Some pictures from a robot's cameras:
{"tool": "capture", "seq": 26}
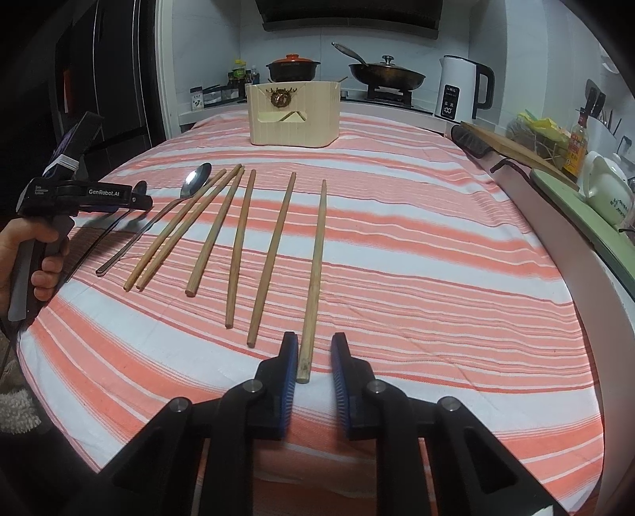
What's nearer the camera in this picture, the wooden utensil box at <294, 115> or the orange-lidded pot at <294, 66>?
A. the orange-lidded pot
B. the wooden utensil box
B. the wooden utensil box
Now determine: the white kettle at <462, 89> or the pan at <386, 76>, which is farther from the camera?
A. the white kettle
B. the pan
B. the pan
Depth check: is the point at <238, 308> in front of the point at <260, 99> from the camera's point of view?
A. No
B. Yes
B. Yes
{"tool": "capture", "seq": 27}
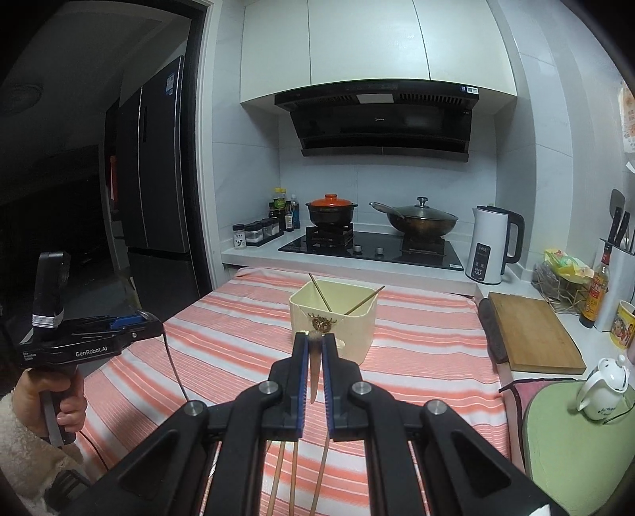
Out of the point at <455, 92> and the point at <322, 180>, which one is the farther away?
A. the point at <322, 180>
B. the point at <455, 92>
A. the point at <322, 180>
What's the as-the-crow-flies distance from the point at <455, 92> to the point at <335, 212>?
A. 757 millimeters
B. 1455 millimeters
A. 757 millimeters
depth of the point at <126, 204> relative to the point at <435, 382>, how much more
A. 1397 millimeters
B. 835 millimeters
B. 835 millimeters
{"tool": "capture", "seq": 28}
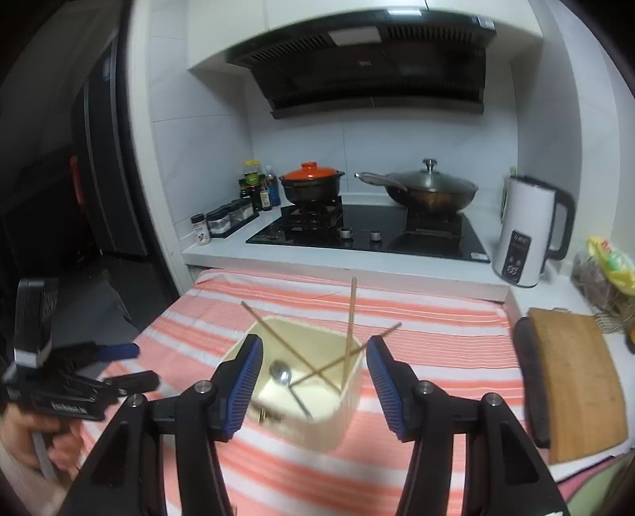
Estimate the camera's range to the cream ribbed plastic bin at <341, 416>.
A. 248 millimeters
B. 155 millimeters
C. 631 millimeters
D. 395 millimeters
A. 248 millimeters
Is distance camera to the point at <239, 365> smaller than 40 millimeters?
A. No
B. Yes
A. No
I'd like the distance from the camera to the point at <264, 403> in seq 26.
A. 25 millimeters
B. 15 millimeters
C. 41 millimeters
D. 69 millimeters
D. 69 millimeters
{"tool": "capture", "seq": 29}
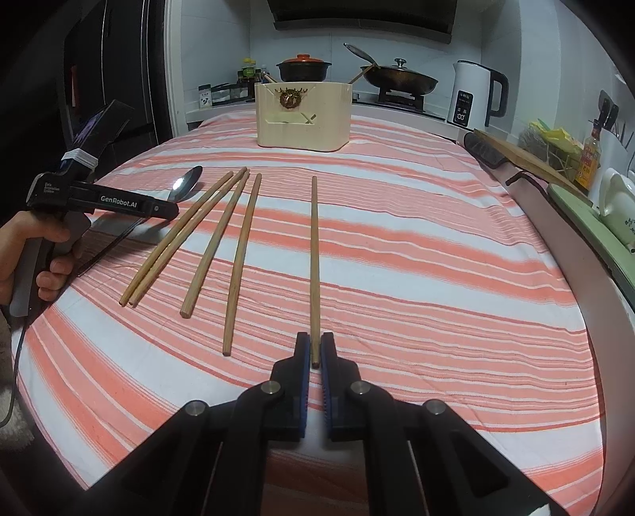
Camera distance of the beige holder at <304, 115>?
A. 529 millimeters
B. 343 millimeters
B. 343 millimeters
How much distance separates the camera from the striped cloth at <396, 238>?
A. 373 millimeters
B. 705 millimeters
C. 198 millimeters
C. 198 millimeters
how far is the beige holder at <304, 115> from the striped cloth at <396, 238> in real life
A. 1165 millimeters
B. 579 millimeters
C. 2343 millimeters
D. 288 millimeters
D. 288 millimeters
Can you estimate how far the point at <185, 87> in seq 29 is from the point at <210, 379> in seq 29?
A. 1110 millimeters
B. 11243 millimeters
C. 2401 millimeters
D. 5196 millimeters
A. 1110 millimeters
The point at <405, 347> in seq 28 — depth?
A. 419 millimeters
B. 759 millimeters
A. 419 millimeters
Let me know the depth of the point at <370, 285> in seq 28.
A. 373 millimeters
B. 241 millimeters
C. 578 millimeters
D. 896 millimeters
C. 578 millimeters
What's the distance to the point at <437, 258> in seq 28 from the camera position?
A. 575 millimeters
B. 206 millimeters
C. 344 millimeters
A. 575 millimeters
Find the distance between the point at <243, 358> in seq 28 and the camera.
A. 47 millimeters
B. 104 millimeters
B. 104 millimeters
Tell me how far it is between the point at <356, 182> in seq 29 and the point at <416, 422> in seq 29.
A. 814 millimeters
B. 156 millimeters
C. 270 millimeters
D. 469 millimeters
C. 270 millimeters
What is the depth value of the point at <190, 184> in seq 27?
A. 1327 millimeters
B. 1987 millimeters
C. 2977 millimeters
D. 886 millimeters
D. 886 millimeters
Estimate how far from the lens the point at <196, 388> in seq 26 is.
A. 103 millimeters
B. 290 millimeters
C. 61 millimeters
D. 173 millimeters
A. 103 millimeters
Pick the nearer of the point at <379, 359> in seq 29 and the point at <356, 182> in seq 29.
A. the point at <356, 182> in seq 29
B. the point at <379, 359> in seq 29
B. the point at <379, 359> in seq 29
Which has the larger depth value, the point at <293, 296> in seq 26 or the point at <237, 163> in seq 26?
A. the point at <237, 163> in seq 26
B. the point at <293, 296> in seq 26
A. the point at <237, 163> in seq 26
